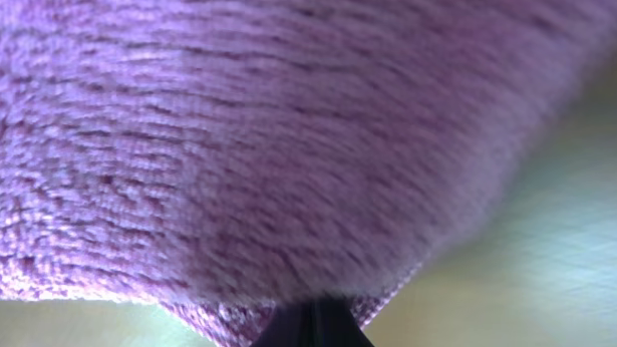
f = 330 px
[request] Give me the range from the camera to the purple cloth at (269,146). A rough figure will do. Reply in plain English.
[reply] The z-distance from the camera to the purple cloth at (269,146) is 8cm.
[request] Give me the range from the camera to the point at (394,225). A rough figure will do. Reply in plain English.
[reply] The z-distance from the camera to the point at (394,225) is 9cm.
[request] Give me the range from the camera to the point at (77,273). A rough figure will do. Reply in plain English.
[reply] The z-distance from the camera to the point at (77,273) is 10cm.
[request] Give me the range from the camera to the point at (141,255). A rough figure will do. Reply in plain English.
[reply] The z-distance from the camera to the point at (141,255) is 10cm.
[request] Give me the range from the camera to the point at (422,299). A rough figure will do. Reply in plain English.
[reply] The z-distance from the camera to the point at (422,299) is 10cm.
